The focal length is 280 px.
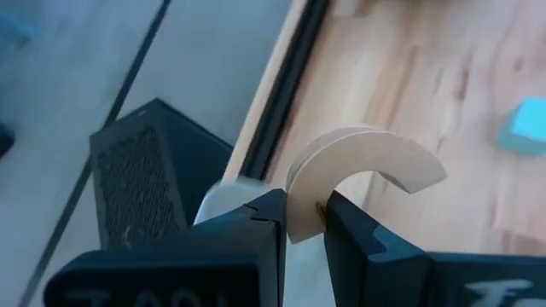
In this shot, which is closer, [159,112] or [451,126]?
[451,126]

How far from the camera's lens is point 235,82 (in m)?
1.34

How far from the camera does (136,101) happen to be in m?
1.51

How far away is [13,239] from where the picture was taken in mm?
1518

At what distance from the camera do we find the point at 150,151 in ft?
2.04

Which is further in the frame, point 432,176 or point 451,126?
point 451,126

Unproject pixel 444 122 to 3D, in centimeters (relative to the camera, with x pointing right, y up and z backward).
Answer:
(14.4, 2.9, -23.4)

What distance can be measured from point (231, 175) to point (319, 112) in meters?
0.10

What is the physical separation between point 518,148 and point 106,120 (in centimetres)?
176.9

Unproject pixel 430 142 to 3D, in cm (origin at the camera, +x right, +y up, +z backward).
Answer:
(13.1, 1.2, -23.4)

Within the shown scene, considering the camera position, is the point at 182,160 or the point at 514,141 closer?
the point at 514,141

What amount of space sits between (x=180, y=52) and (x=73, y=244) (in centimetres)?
114.6

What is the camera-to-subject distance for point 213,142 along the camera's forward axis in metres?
0.85

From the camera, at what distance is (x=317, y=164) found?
0.302 ft

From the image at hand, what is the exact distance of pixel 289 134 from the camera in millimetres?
275

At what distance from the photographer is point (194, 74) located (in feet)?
4.71

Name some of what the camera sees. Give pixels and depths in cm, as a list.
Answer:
- tan wooden arch (352, 148): 9.0 cm

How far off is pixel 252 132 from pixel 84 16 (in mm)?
2278
